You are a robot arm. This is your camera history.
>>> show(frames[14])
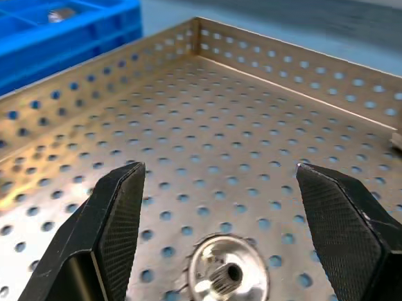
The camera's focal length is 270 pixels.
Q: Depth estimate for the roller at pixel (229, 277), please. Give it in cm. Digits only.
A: 10.8
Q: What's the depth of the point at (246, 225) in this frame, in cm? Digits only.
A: 15.0
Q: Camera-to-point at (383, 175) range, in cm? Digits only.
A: 18.4
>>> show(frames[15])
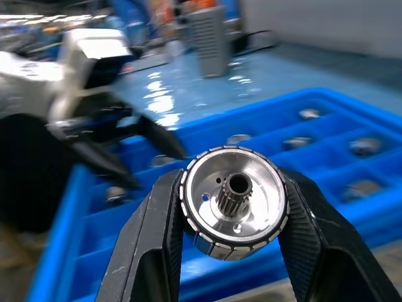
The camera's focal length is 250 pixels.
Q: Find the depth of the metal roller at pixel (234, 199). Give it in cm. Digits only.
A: 7.2
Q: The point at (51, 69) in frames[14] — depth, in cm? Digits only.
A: 19.3
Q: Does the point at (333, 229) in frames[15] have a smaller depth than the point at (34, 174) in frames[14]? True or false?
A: true
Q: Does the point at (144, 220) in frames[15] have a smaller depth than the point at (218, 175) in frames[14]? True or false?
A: true
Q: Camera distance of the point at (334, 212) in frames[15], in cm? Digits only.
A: 6.7
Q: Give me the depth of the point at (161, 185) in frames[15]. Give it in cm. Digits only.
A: 8.0
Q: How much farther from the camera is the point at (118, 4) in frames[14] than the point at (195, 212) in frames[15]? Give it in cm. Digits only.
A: 17.3
